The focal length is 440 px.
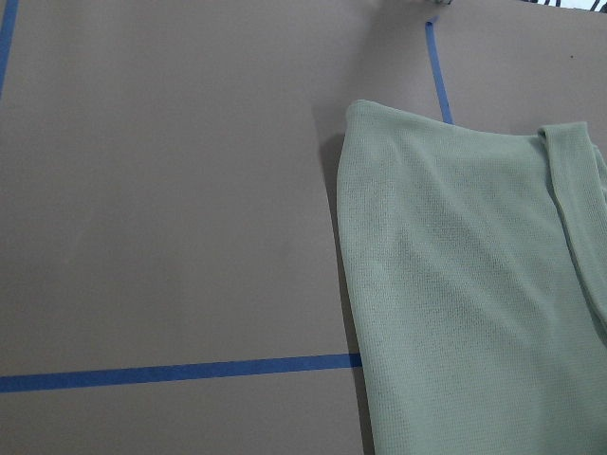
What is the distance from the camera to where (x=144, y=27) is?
1.293 ft

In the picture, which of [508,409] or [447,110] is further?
[447,110]

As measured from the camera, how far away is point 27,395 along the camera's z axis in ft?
0.907

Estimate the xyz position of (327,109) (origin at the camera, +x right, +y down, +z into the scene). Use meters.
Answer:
(0.022, -0.112, 0.408)

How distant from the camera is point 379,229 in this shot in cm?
37.2

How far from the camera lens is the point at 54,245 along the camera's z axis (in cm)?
31.2

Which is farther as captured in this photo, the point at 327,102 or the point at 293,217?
the point at 327,102

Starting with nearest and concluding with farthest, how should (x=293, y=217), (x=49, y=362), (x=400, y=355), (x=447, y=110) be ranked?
(x=49, y=362) < (x=400, y=355) < (x=293, y=217) < (x=447, y=110)

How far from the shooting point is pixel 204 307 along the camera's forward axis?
1.048 ft

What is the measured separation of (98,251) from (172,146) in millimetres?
102

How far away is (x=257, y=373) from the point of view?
12.28 inches

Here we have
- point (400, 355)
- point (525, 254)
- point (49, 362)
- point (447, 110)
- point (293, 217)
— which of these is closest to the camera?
point (49, 362)

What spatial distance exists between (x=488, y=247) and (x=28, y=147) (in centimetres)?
38.4

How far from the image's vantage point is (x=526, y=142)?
44.6cm

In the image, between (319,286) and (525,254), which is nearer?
(319,286)

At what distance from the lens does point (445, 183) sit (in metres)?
0.405

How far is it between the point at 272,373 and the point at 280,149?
0.605 ft

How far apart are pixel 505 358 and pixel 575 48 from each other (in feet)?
1.299

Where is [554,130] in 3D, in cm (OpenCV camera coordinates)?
(26.1, -10.4, 45.9)

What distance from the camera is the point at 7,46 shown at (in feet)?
1.174

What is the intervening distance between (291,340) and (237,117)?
195 mm

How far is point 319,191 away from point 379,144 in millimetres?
76

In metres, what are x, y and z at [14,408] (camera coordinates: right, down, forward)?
(-0.180, 0.111, 0.273)
